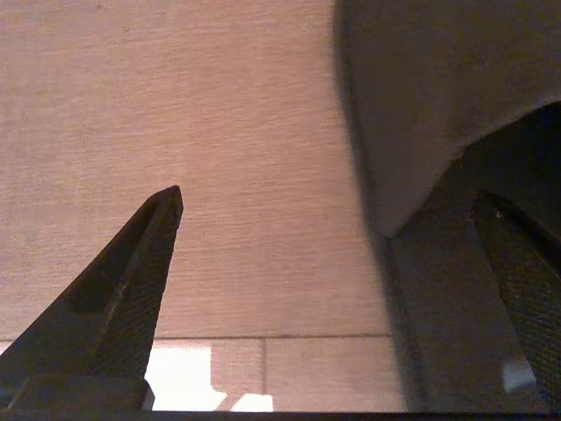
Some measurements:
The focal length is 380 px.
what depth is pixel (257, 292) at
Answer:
7.4 in, roughly.
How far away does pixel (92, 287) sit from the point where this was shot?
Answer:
3.1 in, roughly.
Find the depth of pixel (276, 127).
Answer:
The camera is 7.9 in from pixel (276, 127).
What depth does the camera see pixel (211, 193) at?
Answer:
The depth is 7.8 in.
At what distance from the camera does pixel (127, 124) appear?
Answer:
Depth: 8.4 in.
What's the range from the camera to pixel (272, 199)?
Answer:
7.7 in or so.
